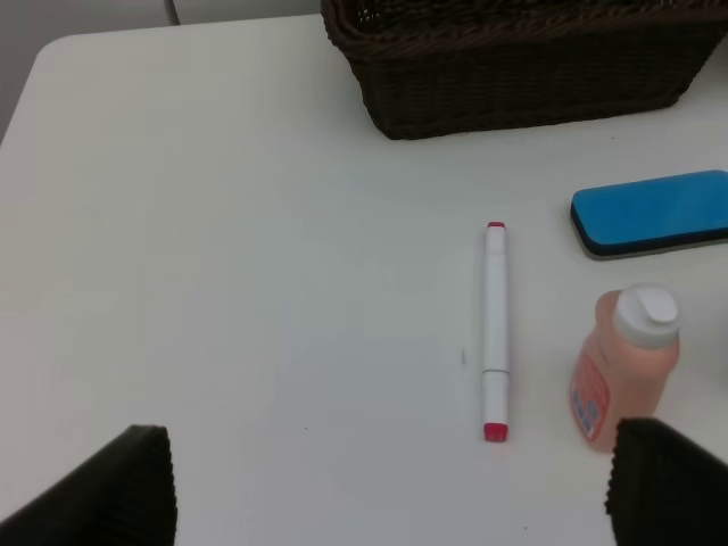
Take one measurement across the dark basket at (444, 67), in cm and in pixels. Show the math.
Physical span ~ 24.9 cm
Opposite edges: (352, 69), (700, 69)
Span in pixels = 700 - 352 = 348 px
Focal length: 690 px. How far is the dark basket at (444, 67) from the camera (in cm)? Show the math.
Depth = focal length * physical span / span in pixels = 690 * 24.9 / 348 = 49.4 cm
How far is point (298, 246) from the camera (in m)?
0.473
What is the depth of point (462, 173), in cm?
50.7
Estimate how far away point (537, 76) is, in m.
0.482
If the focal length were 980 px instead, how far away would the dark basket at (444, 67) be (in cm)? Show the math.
Depth = focal length * physical span / span in pixels = 980 * 24.9 / 348 = 70.1 cm
